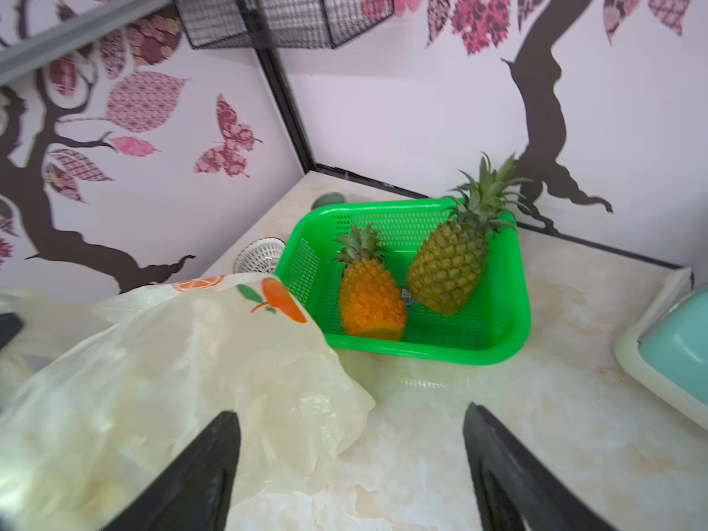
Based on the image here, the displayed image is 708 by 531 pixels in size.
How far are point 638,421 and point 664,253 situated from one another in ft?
0.91

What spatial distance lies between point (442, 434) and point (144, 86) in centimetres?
74.1

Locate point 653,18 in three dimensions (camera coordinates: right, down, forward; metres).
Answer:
(0.334, -0.256, 0.326)

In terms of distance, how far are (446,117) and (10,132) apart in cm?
71.1

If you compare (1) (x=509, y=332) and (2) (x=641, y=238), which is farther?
(2) (x=641, y=238)

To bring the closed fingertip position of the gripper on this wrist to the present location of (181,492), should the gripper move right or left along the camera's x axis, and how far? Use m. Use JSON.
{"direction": "left", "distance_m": 0.037}

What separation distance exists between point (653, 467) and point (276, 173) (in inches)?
33.64

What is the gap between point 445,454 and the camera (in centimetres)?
38.4

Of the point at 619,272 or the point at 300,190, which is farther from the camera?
the point at 300,190

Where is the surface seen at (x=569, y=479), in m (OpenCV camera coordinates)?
(0.240, 0.222, 0.342)

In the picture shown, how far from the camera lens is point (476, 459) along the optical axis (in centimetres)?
9.2

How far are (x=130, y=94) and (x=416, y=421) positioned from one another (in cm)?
70.8

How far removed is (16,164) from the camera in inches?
18.06

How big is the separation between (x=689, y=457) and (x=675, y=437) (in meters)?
0.02

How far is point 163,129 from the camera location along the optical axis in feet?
1.93

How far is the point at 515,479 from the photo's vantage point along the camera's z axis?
2.76 inches

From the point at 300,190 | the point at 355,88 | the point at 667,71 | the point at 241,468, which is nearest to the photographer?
the point at 241,468

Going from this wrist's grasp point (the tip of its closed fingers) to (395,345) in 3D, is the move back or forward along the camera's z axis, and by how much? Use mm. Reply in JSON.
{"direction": "forward", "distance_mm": 289}

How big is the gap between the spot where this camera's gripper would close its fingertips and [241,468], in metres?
0.19

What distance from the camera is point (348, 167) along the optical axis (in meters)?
0.81

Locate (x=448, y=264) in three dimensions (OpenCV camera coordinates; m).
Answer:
(0.132, -0.002, 0.418)

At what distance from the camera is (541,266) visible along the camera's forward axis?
0.50m

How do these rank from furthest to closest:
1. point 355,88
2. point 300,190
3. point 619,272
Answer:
1. point 300,190
2. point 355,88
3. point 619,272

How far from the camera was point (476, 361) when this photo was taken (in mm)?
350

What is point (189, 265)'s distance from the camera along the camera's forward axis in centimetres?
73.2

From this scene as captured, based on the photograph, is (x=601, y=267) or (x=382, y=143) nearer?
(x=601, y=267)

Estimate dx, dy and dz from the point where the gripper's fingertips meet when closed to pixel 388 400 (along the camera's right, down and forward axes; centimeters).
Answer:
(5.1, 13.4, 34.1)
